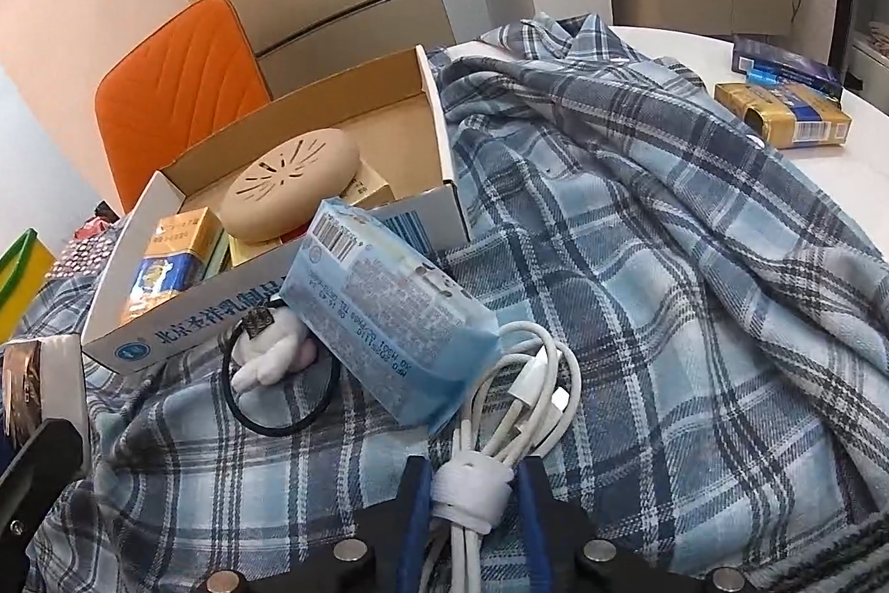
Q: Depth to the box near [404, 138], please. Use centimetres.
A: I'd estimate 24 centimetres.
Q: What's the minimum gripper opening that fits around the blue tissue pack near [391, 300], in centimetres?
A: Close to 4 centimetres.
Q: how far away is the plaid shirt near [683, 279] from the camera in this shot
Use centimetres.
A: The plaid shirt near [683, 279] sits about 14 centimetres away.
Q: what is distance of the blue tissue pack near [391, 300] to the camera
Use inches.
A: I'd estimate 5 inches.
